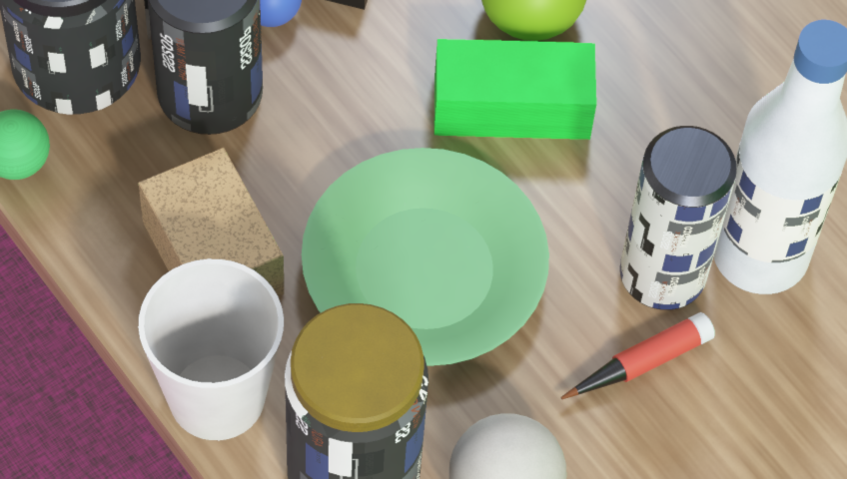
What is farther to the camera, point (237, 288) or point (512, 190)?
point (512, 190)

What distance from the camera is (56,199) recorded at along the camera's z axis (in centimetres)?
157.7

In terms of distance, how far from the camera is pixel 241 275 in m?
1.455

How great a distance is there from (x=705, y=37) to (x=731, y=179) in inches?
8.85

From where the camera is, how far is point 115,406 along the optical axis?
252.1cm

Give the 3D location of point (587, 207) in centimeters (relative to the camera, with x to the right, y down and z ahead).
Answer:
(10.1, -2.0, 158.8)

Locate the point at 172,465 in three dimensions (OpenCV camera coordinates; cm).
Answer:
(-24.2, 21.8, 249.3)

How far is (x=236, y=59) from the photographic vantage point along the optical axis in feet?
5.037

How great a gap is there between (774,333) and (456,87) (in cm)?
24.3

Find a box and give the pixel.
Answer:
(209, 218)

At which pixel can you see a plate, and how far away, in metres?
[429, 248], 1.566 metres

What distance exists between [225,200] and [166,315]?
92 mm

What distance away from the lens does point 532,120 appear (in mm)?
1592

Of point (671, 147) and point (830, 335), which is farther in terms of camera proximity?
point (830, 335)

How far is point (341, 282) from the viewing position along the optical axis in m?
1.545

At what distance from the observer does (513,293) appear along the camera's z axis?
5.062ft

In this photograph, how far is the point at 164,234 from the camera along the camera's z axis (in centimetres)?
151.6

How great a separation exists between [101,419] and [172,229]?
40.57 inches

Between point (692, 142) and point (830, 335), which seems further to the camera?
point (830, 335)
